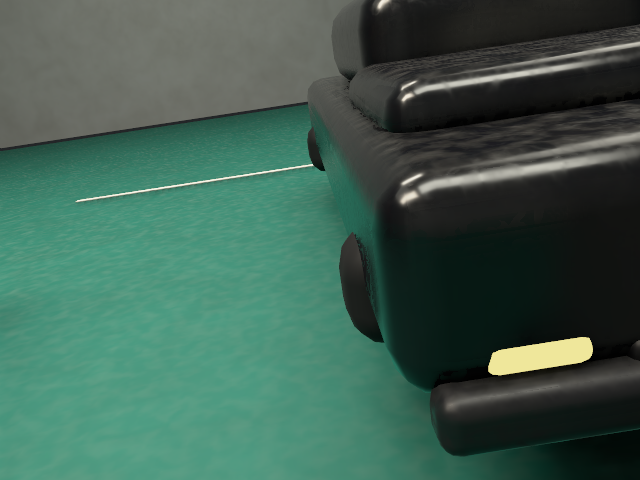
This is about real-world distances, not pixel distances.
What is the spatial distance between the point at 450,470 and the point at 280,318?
77.9cm

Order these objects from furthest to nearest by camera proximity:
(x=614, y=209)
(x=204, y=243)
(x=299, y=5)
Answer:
(x=299, y=5)
(x=204, y=243)
(x=614, y=209)

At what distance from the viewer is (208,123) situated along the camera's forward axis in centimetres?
726.8

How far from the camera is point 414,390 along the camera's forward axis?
50.55 inches

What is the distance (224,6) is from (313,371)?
7.20 meters

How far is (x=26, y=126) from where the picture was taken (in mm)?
8033

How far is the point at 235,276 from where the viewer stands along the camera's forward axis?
2103 millimetres

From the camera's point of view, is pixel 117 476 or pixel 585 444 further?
pixel 117 476

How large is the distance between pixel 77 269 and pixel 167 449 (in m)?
1.43

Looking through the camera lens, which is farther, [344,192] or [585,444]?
[344,192]

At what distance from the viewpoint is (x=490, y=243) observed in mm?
738

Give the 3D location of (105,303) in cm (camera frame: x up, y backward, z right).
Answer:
(-21.1, -203.6, -71.1)

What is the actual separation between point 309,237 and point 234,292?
531mm

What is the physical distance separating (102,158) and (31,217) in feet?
7.14

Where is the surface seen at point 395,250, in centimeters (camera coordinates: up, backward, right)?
(-1.3, -76.4, 9.4)

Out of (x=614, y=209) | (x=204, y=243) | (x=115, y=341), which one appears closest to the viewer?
(x=614, y=209)

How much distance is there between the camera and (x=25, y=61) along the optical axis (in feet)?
25.57

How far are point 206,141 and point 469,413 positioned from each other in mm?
5210

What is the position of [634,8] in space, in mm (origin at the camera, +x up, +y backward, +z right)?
(592, -1570, 804)

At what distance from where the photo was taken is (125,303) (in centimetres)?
200.9

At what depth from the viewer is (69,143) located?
7388mm

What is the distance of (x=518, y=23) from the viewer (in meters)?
1.56

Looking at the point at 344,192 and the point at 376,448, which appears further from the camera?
the point at 344,192
